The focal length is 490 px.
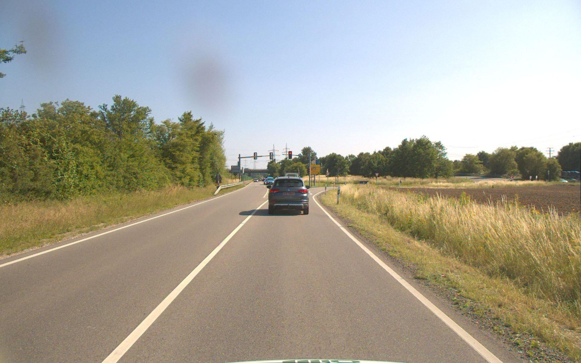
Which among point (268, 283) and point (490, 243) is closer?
point (268, 283)

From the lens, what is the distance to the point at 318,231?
47.4ft

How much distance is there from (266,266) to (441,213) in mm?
6638

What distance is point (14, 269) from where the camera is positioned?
812 centimetres

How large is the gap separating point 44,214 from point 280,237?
843cm

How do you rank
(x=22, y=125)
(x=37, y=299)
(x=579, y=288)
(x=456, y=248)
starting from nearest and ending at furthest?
(x=37, y=299) < (x=579, y=288) < (x=456, y=248) < (x=22, y=125)

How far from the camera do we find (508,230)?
1070 centimetres

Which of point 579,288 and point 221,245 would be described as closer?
point 579,288

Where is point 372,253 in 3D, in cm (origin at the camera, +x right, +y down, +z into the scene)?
(161, 150, 1022)

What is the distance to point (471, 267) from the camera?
9.20 meters

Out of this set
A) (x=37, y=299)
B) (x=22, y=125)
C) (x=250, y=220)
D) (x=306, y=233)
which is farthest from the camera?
(x=22, y=125)

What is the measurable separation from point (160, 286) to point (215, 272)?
4.18ft

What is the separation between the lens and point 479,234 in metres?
10.6

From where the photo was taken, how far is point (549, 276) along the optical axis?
7.47 m

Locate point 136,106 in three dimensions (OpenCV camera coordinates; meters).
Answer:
(-13.36, -5.81, 41.11)

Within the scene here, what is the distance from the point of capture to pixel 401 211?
1885 centimetres

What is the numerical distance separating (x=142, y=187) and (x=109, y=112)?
15992 mm

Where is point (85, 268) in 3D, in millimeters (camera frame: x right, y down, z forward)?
(-3527, 1436, 8199)

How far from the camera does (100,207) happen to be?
18.4m

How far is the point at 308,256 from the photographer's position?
31.6 ft

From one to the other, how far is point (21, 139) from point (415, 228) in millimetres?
14703

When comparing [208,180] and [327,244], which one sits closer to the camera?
[327,244]

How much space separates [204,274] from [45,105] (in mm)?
17845
